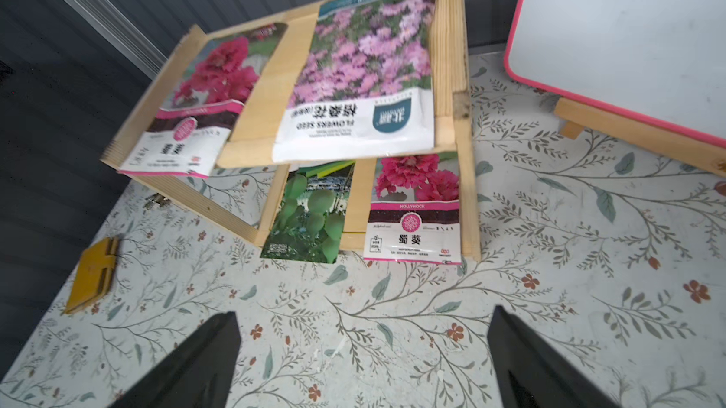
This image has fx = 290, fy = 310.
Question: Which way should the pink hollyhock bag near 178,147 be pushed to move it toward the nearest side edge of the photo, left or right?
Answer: Left

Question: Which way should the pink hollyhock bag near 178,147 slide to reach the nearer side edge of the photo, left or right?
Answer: Left

